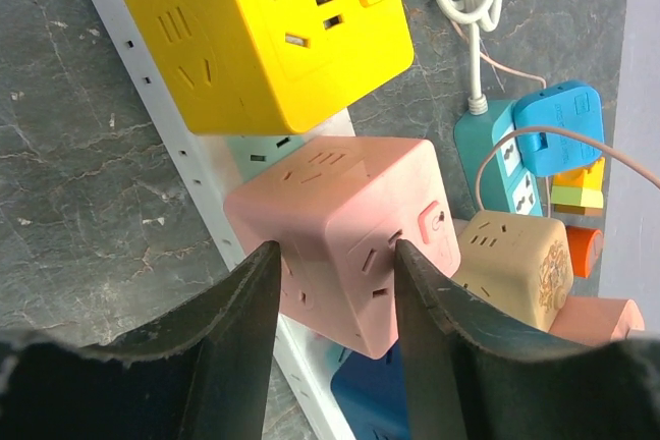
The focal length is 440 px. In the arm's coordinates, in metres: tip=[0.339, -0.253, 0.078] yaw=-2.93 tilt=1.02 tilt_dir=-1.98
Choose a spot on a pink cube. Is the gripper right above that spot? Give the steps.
Pink cube: pixel (349, 226)
Spot straight below the gripper: (334, 251)
Error right in the image ~ -0.007 m (measured parallel to the ground, though from here the point appears right of the landing spot)
Error up in the image ~ 0.011 m
Image right, in the arm's axes = (cos(yaw), sin(yaw)) = (cos(-2.93), sin(-2.93)) = (-0.978, -0.210)
Image up, in the arm's axes = (-sin(yaw), cos(yaw)) = (0.210, -0.978)
Move = error right * image right + error up * image up = -0.007 * (-0.978, -0.210) + 0.011 * (0.210, -0.978) = (0.009, -0.009) m
Goal = tip + move = (0.339, -0.253) + (0.009, -0.009) = (0.348, -0.262) m
Length of the move = sqrt(0.009**2 + (-0.009)**2) = 0.013 m
Lined up (within 0.02 m)? 0.013 < 0.02, so yes
